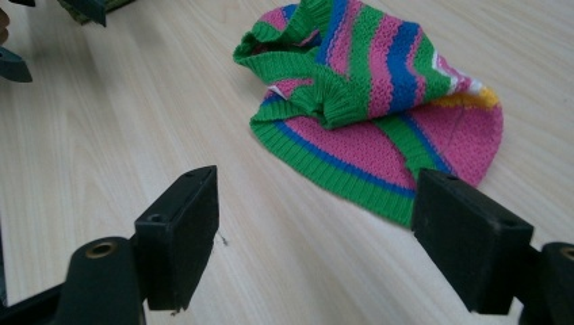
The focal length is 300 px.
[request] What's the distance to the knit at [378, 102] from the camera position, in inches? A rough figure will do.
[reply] Looks like 7 inches.
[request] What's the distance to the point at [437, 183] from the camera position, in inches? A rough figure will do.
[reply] Looks like 3 inches.
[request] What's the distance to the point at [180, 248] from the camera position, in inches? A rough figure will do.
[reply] Looks like 3 inches.
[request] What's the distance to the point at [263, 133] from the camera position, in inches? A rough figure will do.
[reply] Looks like 9 inches.
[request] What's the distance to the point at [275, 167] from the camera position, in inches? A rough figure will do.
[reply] Looks like 8 inches.
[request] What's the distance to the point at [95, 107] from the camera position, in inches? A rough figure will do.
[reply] Looks like 10 inches.
